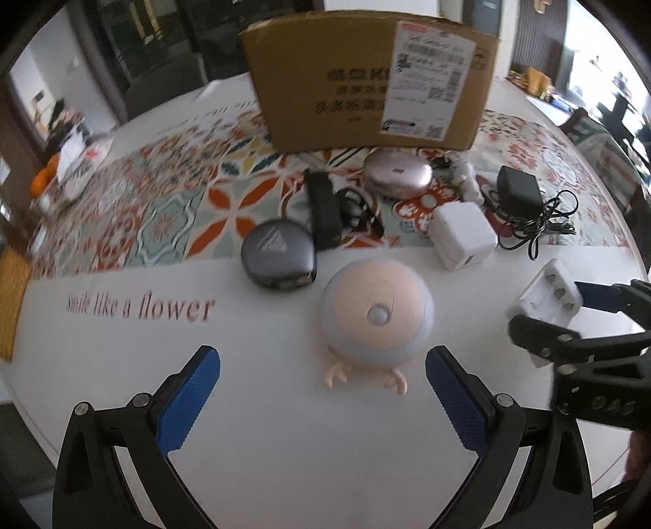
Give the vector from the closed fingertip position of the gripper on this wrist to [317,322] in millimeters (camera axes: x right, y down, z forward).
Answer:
(-3, -3, 40)

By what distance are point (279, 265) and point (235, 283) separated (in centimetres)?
5.1

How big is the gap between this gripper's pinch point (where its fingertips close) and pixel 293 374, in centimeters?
4.3

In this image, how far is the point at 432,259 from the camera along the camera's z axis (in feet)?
0.595

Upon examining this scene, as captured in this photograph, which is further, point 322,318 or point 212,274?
point 212,274

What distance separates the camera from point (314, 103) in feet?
0.645

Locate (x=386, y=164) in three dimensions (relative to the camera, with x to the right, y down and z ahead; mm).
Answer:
(55, -96, 195)

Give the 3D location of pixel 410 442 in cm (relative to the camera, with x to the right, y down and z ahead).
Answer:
(5.5, 10.5, 12.6)

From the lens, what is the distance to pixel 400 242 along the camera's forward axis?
0.191m

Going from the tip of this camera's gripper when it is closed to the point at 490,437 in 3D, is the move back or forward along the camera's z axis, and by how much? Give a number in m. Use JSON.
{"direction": "back", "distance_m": 0.079}

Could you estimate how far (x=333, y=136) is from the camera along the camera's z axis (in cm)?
23.4

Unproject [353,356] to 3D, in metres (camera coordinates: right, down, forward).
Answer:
(0.017, 0.044, 0.134)

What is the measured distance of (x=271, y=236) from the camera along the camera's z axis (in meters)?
0.172

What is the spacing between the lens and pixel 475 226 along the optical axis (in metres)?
0.158

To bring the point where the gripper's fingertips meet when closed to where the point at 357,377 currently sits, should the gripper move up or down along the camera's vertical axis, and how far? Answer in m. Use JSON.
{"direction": "down", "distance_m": 0.030}

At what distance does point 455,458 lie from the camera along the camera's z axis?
11.5cm

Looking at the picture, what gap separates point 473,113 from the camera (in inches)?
7.36

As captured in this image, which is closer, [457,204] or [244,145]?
[457,204]

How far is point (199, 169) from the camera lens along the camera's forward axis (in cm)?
27.5

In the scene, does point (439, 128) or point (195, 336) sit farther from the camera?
point (439, 128)

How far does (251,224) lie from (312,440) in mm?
183

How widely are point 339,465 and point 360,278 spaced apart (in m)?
0.120

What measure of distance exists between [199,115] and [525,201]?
54.5 cm

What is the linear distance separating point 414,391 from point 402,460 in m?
0.048

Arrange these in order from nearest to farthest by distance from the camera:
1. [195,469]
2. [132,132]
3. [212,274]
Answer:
[195,469]
[212,274]
[132,132]

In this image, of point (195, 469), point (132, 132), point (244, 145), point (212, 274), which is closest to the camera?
point (195, 469)

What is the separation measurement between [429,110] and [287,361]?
0.259 meters
